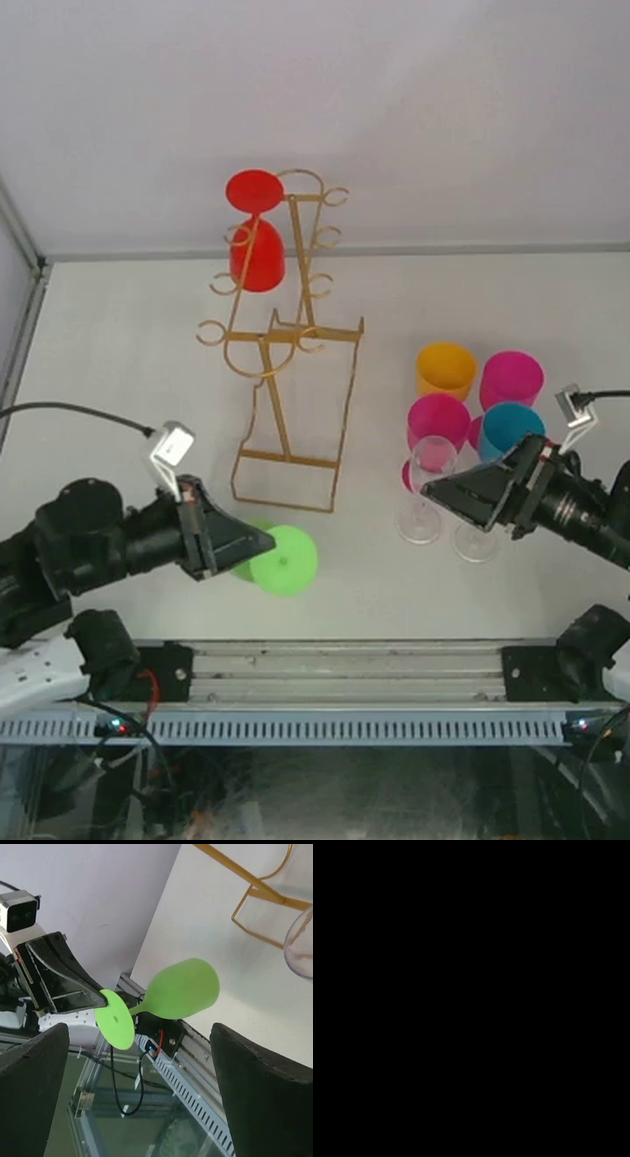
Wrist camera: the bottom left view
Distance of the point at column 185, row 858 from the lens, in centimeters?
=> about 73.3 cm
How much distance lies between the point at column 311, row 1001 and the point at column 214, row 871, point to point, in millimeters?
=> about 384 mm
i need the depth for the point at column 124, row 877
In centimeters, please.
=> about 79.1 cm
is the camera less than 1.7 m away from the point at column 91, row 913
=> yes
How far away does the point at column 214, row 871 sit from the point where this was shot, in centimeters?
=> about 61.3 cm
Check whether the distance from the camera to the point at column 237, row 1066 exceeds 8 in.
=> no
